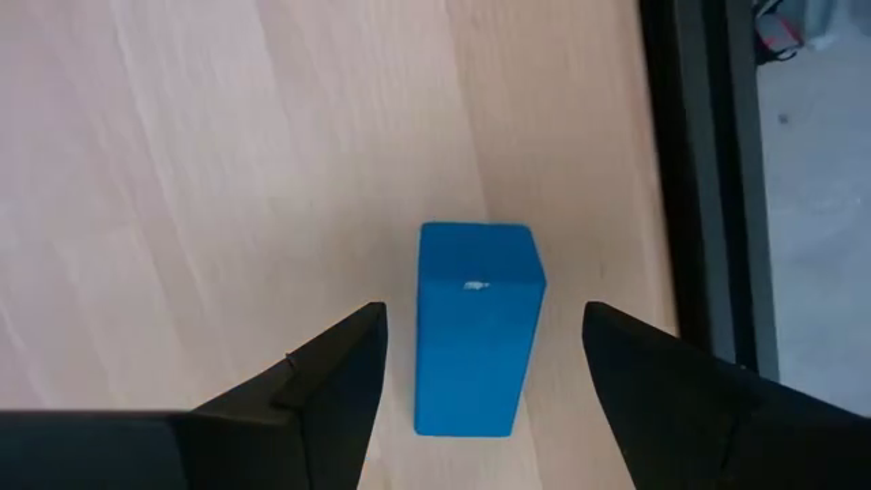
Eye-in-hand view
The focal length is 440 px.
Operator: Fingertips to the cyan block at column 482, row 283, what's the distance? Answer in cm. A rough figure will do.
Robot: Approx. 1 centimeter.
